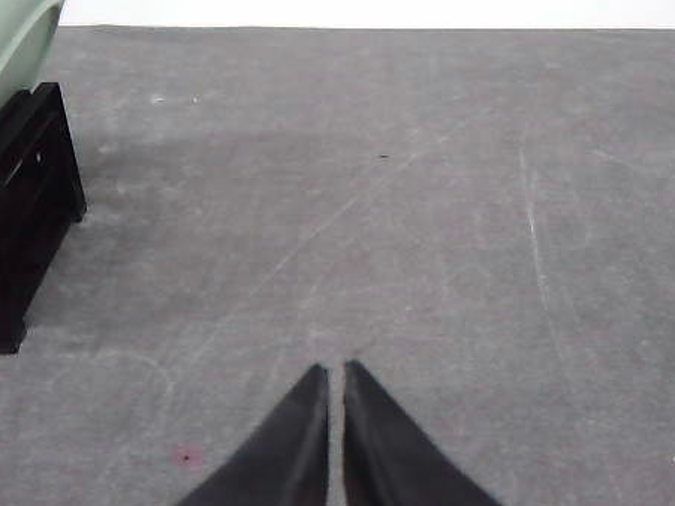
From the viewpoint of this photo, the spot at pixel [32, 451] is 25.0 cm away.
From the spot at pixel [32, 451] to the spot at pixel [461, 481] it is 21.3 cm.
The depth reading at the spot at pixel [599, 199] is 40.6 cm.
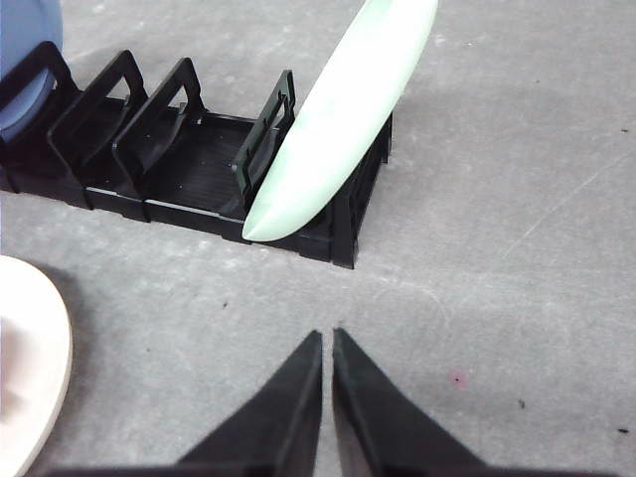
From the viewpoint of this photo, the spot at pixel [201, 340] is 32.5 cm away.
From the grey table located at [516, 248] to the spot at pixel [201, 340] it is 24.3 cm.
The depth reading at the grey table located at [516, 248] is 34.0 cm.
